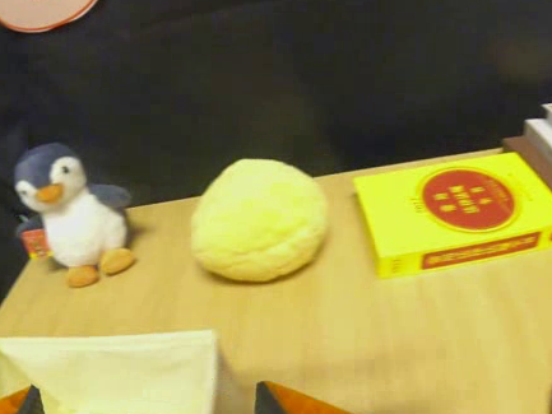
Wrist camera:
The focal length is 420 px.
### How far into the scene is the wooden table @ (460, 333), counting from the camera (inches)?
Close to 14.7 inches.

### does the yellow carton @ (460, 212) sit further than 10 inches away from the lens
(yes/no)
Yes

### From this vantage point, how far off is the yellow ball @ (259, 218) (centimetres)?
About 44.1 centimetres from the camera.

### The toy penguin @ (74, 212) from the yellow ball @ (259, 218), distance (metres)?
I'd say 0.263 metres.

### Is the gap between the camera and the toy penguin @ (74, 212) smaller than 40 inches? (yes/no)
Yes

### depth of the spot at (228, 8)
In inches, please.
About 22.7 inches.

